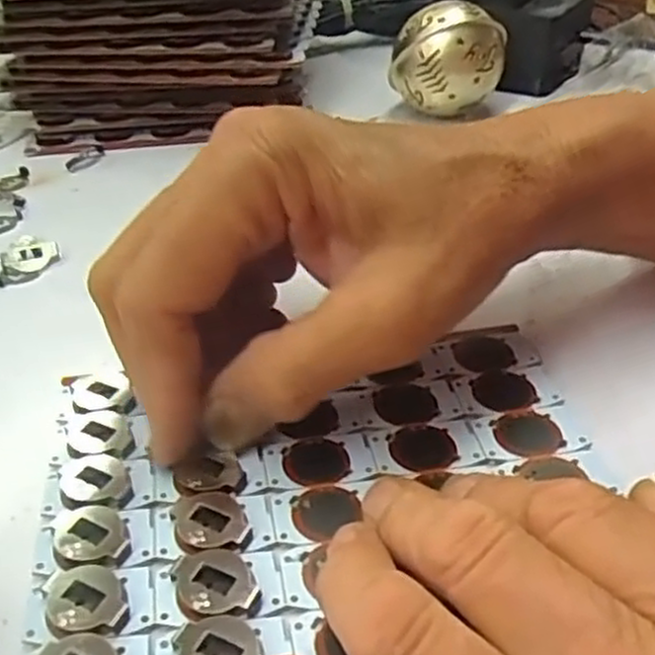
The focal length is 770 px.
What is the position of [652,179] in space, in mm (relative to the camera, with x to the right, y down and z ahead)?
(93, -43, 229)

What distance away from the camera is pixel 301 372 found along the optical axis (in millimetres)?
192

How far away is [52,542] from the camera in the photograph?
0.189 metres

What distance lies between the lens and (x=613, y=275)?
11.34 inches

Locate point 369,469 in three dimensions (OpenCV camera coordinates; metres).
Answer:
(0.011, 0.039, 0.213)

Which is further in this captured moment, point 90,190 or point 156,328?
point 90,190

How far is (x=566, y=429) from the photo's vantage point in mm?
224

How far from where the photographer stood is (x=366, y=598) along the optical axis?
0.139 meters

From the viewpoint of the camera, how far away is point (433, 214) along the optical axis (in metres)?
0.191

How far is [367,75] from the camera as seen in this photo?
485 mm

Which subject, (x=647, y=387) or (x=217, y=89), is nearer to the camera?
(x=647, y=387)

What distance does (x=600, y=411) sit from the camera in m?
0.231

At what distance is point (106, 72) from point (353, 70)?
0.572 ft

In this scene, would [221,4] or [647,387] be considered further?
[221,4]

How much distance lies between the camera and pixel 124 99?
0.391 meters

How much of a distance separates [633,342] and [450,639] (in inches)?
6.38

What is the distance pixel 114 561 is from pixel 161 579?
0.013 meters

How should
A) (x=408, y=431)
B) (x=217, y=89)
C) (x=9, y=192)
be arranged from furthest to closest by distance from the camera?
1. (x=217, y=89)
2. (x=9, y=192)
3. (x=408, y=431)

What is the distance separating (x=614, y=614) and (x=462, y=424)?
9.9 centimetres

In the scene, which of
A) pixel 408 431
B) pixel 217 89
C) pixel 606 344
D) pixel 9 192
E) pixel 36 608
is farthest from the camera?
pixel 217 89

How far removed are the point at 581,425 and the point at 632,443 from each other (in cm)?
1.4

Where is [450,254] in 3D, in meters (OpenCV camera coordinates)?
(0.030, -0.018, 0.191)

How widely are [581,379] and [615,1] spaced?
371mm
